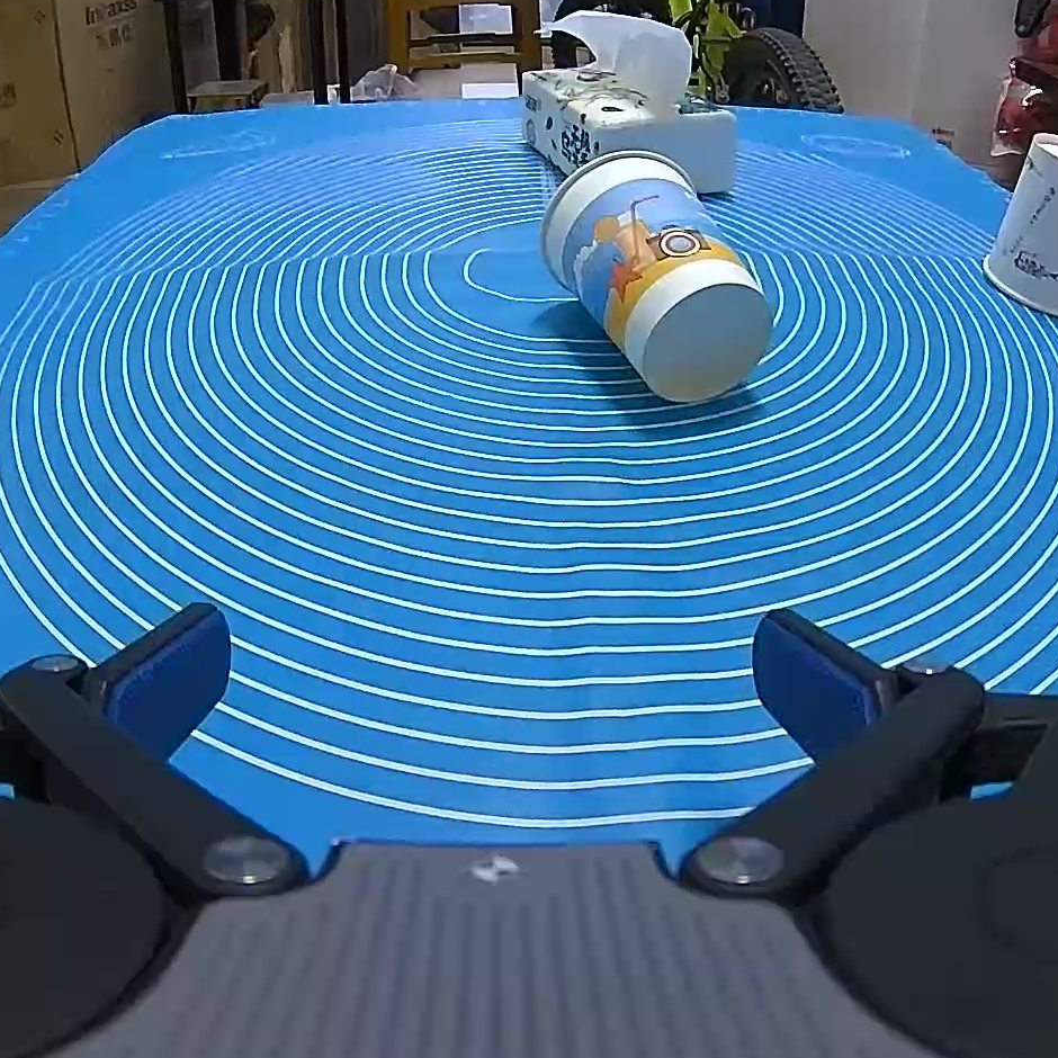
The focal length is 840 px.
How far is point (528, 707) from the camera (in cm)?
18.5
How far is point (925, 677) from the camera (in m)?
0.092
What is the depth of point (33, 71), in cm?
72.5
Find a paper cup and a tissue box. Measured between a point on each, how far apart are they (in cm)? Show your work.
Paper cup: at (629, 240), depth: about 28.0 cm
Tissue box: at (580, 113), depth: about 43.7 cm
Offset in the image plane: about 10.4 cm
Depth offset = 43.7 - 28.0 = 15.7 cm
Straight-line distance = sqrt(offset in the image plane^2 + depth offset^2) = sqrt(10.4^2 + 15.7^2) = 18.8 cm
